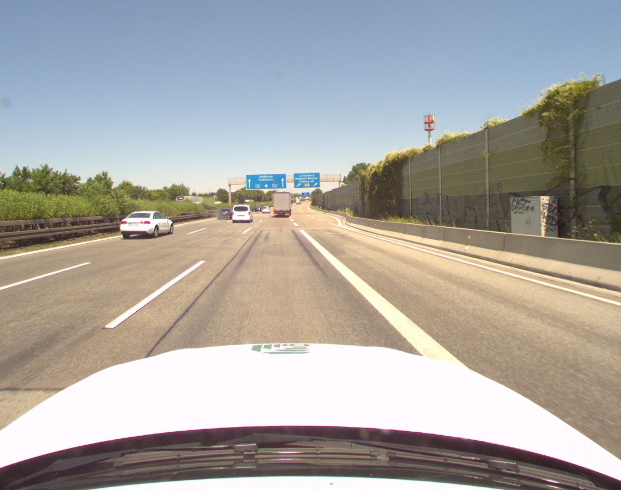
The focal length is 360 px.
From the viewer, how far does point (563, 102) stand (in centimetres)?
1038

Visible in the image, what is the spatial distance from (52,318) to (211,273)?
12.8 ft

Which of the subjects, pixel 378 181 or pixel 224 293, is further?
pixel 378 181

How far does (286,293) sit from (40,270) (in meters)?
7.16

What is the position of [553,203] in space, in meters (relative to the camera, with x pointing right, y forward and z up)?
(6.95, 11.08, 1.23)

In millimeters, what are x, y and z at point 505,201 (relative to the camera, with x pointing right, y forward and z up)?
(7000, 13719, 1609)

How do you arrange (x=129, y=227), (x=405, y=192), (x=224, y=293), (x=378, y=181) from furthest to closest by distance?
1. (x=378, y=181)
2. (x=405, y=192)
3. (x=129, y=227)
4. (x=224, y=293)

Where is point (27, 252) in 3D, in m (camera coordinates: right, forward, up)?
(-10.68, 12.62, -0.31)

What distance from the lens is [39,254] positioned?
1231 centimetres

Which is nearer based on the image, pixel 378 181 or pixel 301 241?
pixel 301 241

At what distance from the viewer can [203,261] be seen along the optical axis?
1044cm

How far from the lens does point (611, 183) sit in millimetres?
9596

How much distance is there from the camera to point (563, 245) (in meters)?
8.62

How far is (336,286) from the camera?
23.7 ft

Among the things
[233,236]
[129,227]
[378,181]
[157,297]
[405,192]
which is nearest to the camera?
[157,297]

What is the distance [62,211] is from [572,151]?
19.7m

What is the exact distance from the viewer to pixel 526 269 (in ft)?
31.0

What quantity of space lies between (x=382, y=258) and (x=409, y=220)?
31.7 feet

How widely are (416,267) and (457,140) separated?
31.5 feet

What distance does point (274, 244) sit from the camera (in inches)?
625

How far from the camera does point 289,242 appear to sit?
1653 centimetres

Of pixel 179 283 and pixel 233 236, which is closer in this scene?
pixel 179 283

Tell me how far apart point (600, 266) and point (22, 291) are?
1129cm
